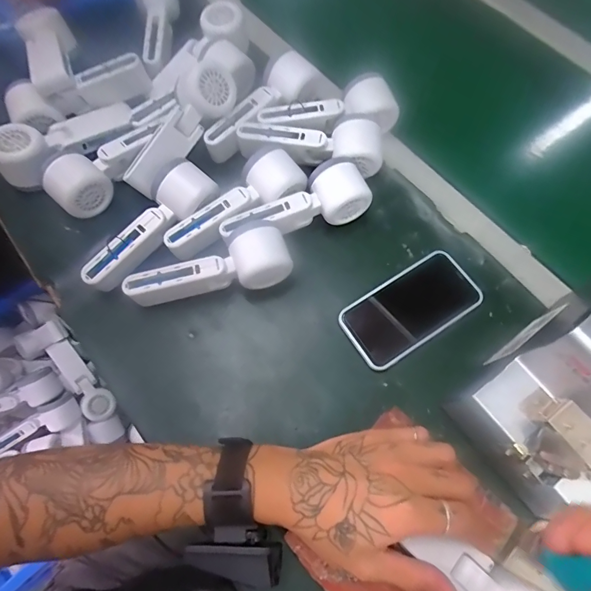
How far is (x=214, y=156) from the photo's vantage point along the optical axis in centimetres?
47.2

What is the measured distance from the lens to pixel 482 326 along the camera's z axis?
423mm

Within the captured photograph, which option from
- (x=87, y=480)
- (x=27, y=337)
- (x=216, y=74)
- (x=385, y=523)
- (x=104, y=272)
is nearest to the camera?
(x=385, y=523)

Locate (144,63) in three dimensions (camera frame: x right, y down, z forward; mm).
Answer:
(-183, -281, 486)

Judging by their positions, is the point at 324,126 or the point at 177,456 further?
the point at 324,126

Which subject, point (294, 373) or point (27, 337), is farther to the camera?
point (27, 337)

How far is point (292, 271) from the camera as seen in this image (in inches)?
17.27

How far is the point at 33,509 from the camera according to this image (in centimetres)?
28.3

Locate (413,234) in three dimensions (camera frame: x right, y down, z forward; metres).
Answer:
(0.136, -0.070, 0.463)

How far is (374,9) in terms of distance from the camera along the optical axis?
1.005 meters

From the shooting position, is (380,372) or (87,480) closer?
(87,480)

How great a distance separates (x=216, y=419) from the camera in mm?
388

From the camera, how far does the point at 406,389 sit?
400mm

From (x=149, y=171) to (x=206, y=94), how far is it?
10.4 centimetres

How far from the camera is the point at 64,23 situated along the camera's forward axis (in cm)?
49.1

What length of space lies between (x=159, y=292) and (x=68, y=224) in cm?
14.7

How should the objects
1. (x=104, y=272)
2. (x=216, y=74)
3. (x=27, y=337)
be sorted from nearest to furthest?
(x=104, y=272) → (x=216, y=74) → (x=27, y=337)

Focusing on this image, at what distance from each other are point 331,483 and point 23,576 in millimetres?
605

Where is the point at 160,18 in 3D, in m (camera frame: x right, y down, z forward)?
(-0.173, -0.355, 0.515)

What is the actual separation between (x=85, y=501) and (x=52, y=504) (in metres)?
0.023

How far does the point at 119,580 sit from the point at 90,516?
0.231 metres

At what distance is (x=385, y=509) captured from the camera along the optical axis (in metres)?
0.270

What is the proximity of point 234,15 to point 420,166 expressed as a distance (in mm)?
305
